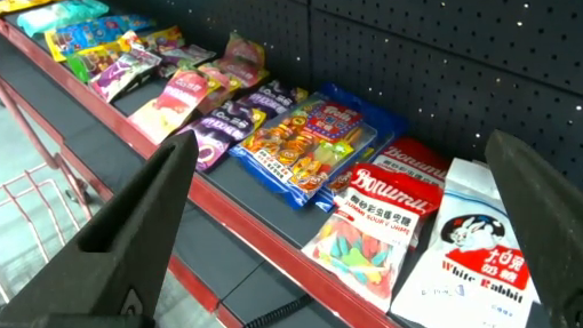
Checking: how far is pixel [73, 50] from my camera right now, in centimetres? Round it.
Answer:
Around 88 cm.
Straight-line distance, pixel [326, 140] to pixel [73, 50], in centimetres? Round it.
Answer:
Around 66 cm.
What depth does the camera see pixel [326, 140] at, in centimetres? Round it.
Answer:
Around 59 cm.
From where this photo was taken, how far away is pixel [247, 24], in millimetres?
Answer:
Around 788 mm.
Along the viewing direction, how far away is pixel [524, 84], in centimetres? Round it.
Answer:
Around 47 cm.
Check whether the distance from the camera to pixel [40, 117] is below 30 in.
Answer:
Nope.
